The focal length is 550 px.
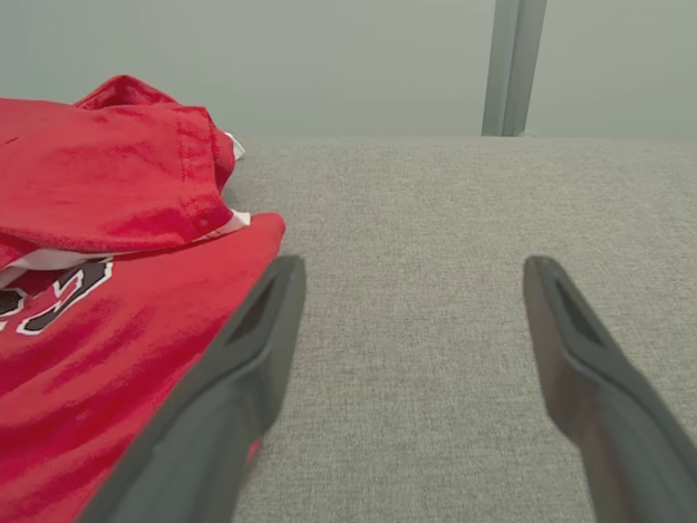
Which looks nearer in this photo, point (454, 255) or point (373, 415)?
point (373, 415)

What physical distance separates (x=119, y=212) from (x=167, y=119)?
8.3 centimetres

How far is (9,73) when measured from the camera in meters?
0.75

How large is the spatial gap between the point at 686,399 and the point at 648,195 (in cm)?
18.9

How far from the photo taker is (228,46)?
2.408 feet

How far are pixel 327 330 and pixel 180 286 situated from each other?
0.07 m

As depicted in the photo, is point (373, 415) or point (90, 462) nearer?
point (90, 462)

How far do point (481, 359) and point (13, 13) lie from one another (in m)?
0.77

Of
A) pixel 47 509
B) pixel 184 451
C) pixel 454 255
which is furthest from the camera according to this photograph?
pixel 454 255

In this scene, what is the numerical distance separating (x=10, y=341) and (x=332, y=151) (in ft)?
0.93

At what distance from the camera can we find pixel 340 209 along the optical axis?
0.36 meters

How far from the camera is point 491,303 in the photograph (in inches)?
10.90

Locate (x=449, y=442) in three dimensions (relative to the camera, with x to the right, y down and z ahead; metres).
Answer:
(0.041, 0.072, 0.218)

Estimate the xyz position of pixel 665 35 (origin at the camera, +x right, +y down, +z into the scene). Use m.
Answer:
(0.451, -0.323, 0.723)

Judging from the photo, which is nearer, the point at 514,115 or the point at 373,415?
the point at 373,415

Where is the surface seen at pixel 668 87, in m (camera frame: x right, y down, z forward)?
(0.480, -0.262, 0.765)

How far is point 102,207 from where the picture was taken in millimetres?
289

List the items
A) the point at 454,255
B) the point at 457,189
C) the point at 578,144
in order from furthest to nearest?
the point at 578,144 → the point at 457,189 → the point at 454,255

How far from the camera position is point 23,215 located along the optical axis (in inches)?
10.49

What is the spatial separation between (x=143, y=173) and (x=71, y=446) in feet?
0.55

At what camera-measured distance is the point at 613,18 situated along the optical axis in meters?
0.71

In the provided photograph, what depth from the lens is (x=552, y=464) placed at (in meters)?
0.21

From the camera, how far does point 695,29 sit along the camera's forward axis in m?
0.72
